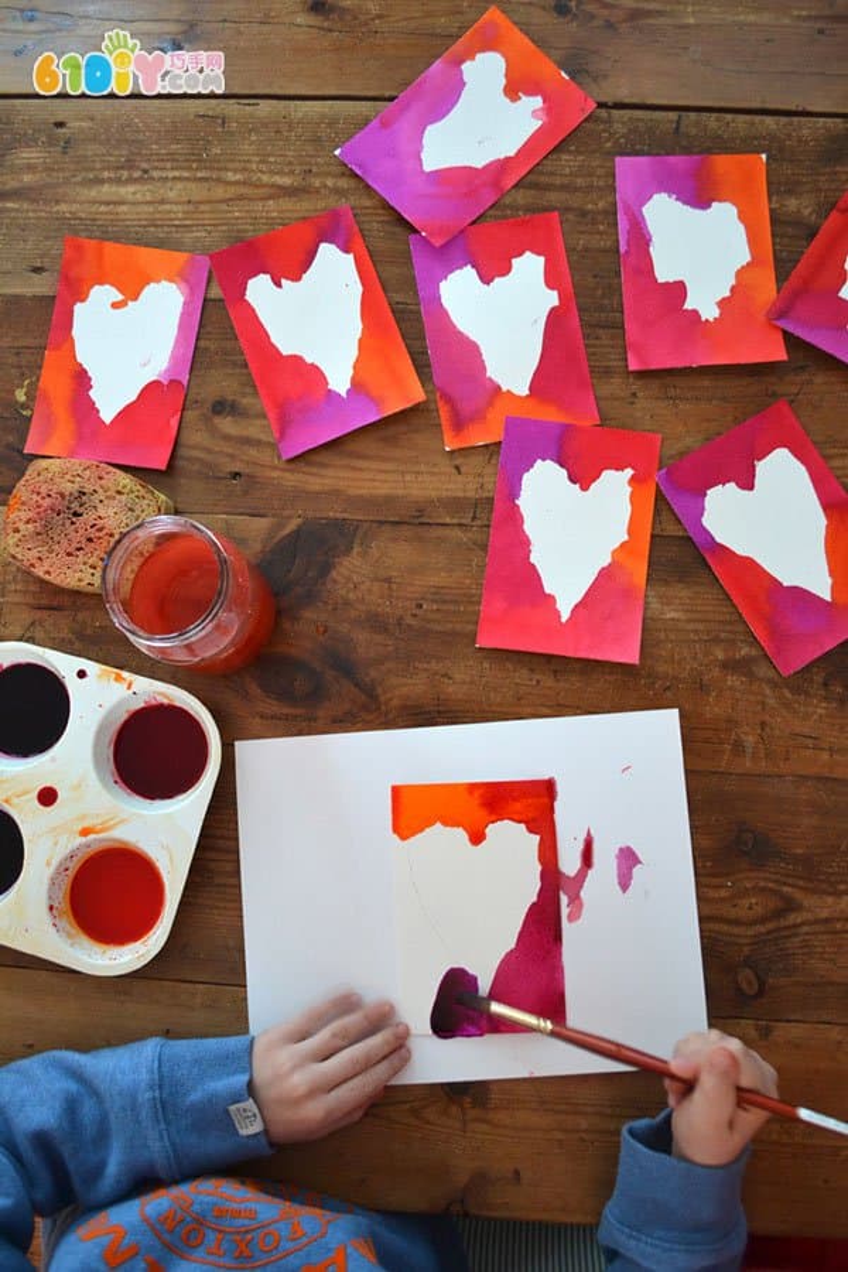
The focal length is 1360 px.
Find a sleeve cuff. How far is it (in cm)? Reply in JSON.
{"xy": [205, 1105], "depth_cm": 78.0}
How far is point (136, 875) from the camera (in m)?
0.823
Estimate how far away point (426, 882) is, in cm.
80.8
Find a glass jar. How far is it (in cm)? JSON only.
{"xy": [187, 595], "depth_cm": 80.0}
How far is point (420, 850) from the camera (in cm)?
81.0
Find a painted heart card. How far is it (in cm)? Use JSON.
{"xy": [317, 331], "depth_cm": 84.6}
